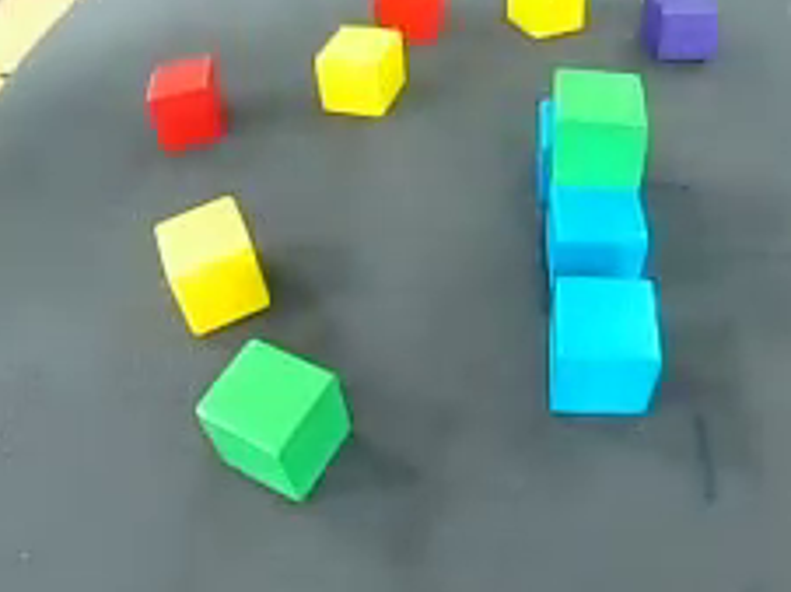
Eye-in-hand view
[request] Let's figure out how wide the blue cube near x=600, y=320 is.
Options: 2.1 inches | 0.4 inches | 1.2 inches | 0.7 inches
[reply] 1.2 inches
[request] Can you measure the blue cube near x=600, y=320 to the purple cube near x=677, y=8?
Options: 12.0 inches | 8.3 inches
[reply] 8.3 inches
